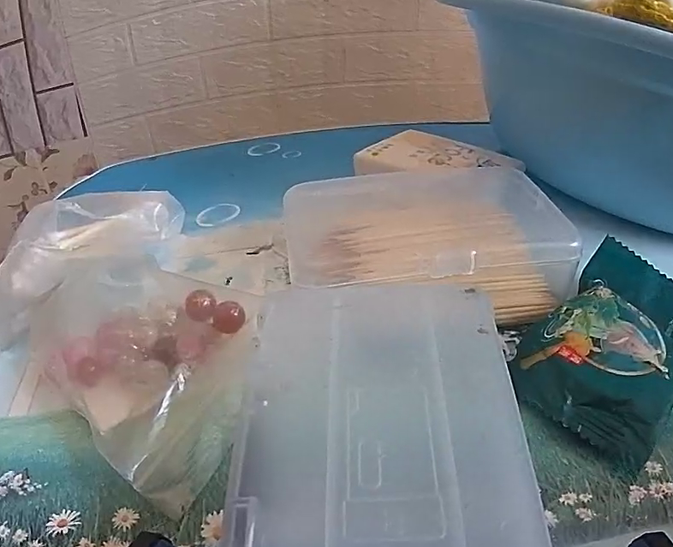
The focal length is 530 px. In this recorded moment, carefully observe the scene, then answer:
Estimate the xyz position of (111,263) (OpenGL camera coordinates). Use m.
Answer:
(-0.077, 0.006, -0.170)

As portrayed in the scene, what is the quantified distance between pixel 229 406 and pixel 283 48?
2.135ft

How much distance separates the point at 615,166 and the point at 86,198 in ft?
0.67

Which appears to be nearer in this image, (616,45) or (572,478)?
(572,478)

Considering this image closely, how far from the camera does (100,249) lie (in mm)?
173

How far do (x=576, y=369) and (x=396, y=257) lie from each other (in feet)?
0.20

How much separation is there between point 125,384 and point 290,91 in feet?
2.14

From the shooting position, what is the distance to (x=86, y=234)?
171 millimetres

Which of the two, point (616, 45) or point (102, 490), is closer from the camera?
point (102, 490)

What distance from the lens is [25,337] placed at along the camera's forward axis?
0.19 metres

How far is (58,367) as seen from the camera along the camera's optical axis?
0.16 m

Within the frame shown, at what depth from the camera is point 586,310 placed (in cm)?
14.8

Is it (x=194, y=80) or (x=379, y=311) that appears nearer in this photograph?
(x=379, y=311)

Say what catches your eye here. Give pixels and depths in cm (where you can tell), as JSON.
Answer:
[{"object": "dark green foil sachet", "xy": [610, 354], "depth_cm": 13.5}, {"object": "frosted clear plastic case", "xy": [396, 535]}]

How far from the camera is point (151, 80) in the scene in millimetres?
700

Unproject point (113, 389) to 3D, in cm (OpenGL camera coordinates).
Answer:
(-6.7, -3.1, -14.4)

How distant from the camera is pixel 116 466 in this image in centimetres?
12.2

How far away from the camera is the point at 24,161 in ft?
2.46
